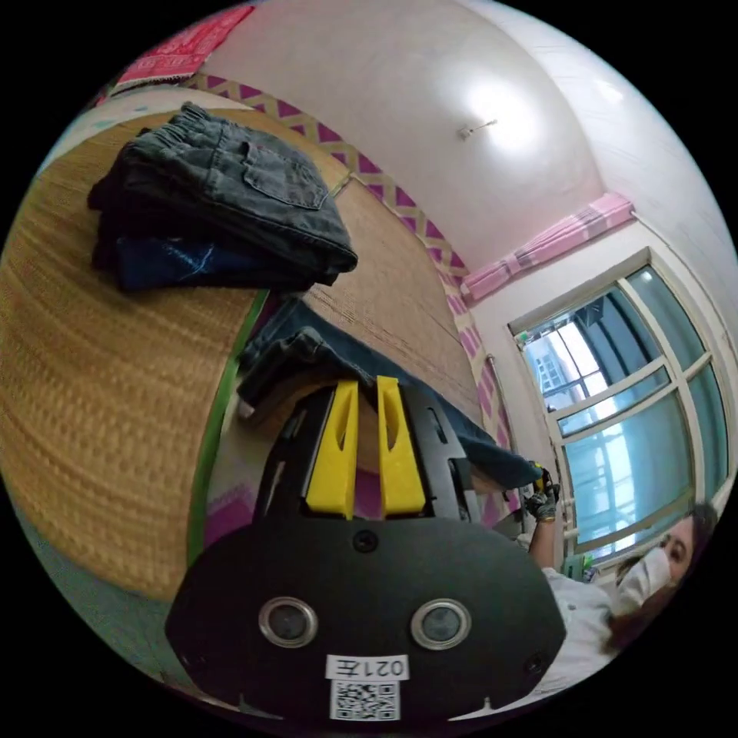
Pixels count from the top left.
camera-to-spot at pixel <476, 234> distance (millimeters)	1630
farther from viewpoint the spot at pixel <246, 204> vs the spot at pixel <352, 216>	spot at pixel <352, 216>
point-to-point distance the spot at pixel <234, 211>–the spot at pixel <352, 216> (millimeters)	767
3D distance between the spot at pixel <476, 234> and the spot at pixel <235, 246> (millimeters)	2134
